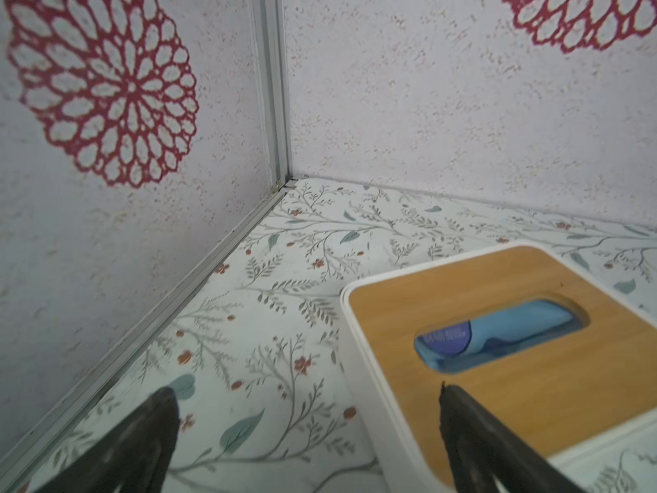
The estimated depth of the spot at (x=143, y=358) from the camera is 21.8 cm.
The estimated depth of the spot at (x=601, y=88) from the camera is 34.3 cm.
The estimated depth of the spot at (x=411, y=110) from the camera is 41.6 cm.
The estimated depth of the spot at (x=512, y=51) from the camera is 34.8 cm.
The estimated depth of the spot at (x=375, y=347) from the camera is 16.1 cm.
